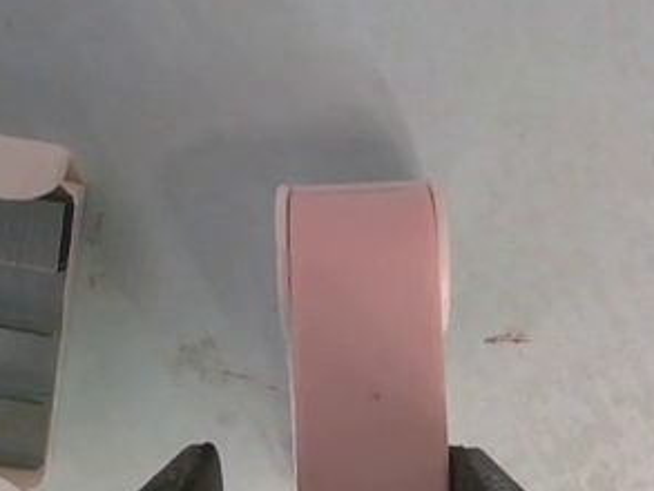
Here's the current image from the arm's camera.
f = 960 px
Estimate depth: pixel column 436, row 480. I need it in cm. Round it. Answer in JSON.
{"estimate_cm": 13}
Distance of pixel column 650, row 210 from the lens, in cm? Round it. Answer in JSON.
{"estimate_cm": 17}
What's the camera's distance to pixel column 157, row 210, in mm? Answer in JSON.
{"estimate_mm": 174}
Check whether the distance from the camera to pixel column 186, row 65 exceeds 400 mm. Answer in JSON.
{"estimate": false}
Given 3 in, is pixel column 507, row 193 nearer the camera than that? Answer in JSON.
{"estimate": false}
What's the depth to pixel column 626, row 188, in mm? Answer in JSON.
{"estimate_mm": 172}
